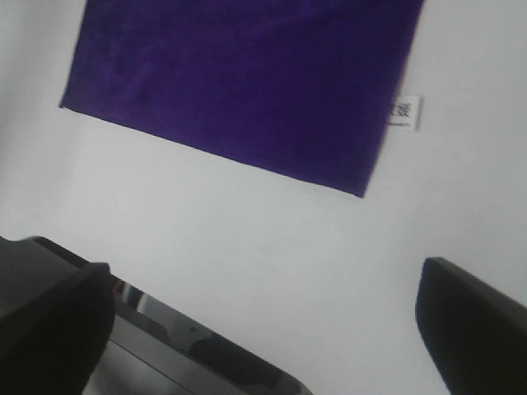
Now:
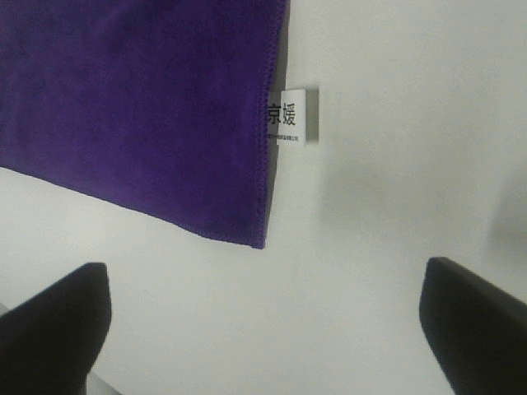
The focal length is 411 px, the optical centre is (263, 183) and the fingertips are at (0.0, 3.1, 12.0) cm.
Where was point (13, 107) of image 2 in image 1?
[140, 74]
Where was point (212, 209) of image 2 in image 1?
[328, 167]
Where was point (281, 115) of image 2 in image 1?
[394, 110]
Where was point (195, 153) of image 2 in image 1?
[322, 127]
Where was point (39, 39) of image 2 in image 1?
[185, 27]
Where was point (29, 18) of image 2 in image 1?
[179, 9]
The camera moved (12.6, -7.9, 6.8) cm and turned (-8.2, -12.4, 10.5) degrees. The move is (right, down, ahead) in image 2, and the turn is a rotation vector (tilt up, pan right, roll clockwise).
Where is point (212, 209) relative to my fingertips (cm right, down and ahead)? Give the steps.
Same point in image 1: (328, 167)
Lens distortion: small
Without the rotation = (328, 167) rotated by (8.2, 12.4, -10.5) degrees = (416, 83)
Shift in x = 416 - 212 = 204 px
Pixels from centre = 416 - 263 = 153 px
Depth = (focal length * move right - pixels from centre * move ahead) / shift = (411 * 12.6 - 153 * 6.8) / 204 = (5178.6 - 1040.4) / 204 = 4138.2 / 204 = 20.3 cm
Right of the camera = (x - centre x) * depth / focal length = (212 - 263) * 20.3 / 411 = -2.5 cm
Down from the camera = (y - centre y) * depth / focal length = (209 - 183) * 20.3 / 411 = 1.3 cm
From the fingertips = (right, down, depth) - fingertips = (-2.5, 1.3, 20.3) - (0.0, 3.1, 12.0) = (-2.5, -1.8, 8.3) cm
Would the fingertips close on that exact spot? no
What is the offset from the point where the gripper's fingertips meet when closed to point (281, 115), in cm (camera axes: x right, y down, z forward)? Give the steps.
Same point in image 1: (394, 110)
Lens distortion: small
Without the rotation = (394, 110) rotated by (8.2, 12.4, -10.5) degrees = (485, 1)
Shift in x = 485 - 281 = 204 px
Pixels from centre = 485 - 263 = 222 px
Depth = (focal length * move right - pixels from centre * move ahead) / shift = (411 * 12.6 - 222 * 6.8) / 204 = (5178.6 - 1509.6) / 204 = 3669 / 204 = 18.0 cm
Right of the camera = (x - centre x) * depth / focal length = (281 - 263) * 18.0 / 411 = 0.8 cm
Down from the camera = (y - centre y) * depth / focal length = (115 - 183) * 18.0 / 411 = -3.0 cm
From the fingertips = (right, down, depth) - fingertips = (0.8, -3.0, 18.0) - (0.0, 3.1, 12.0) = (0.8, -6.1, 6.0) cm
Would the fingertips close on that exact spot? no
